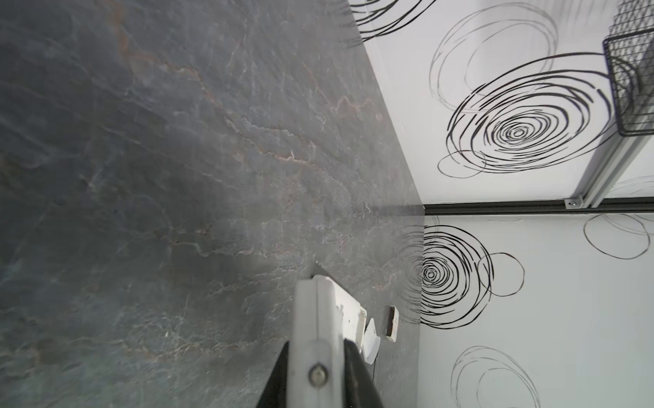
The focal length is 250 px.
<question>depth check: the spot at pixel x=542, y=38 vs the spot at pixel x=570, y=216, which is farther</question>
<answer>the spot at pixel x=570, y=216</answer>
<question>Which object has the greater depth, the spot at pixel x=169, y=373 or the spot at pixel x=288, y=47?</question>
<answer>the spot at pixel x=288, y=47</answer>
<question>Between the spot at pixel x=541, y=104 and the spot at pixel x=169, y=390, what's closest to the camera?</question>
<answer>the spot at pixel x=169, y=390</answer>
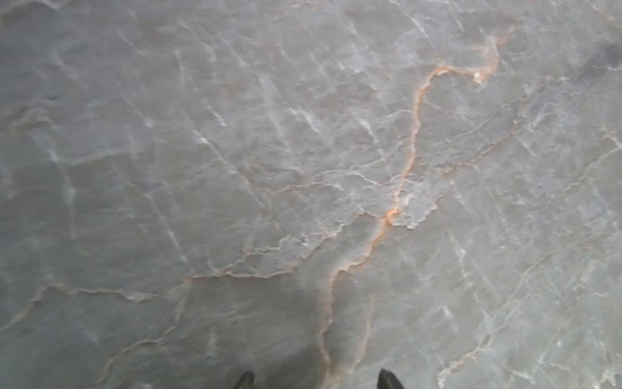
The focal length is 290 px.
<question>depth check: the spot at pixel x=494, y=91 vs the spot at pixel x=340, y=131, which is farther</question>
<answer>the spot at pixel x=494, y=91</answer>
<question>Which object has the greater depth, the spot at pixel x=593, y=205 or the spot at pixel x=421, y=138?</question>
<answer>the spot at pixel x=593, y=205</answer>
<question>Between the spot at pixel x=10, y=374 and the spot at pixel x=493, y=333, what's closest to the camera?</question>
<answer>the spot at pixel x=10, y=374</answer>
